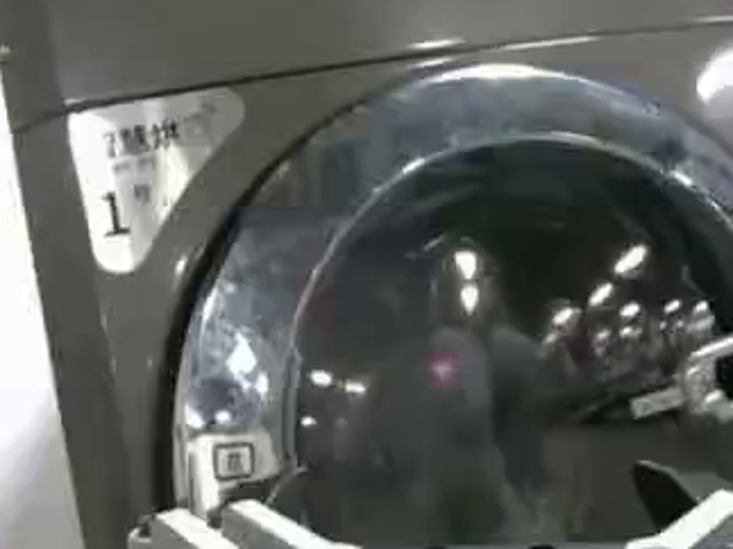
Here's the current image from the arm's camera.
From where this photo was taken, how far away is the door at 511,336 in mm?
It's 561 mm away.
From where this photo was taken, how far away is pixel 82,10 in mm?
It's 580 mm away.
From where this photo was taken, how far away is pixel 391,305 in mm?
It's 556 mm away.
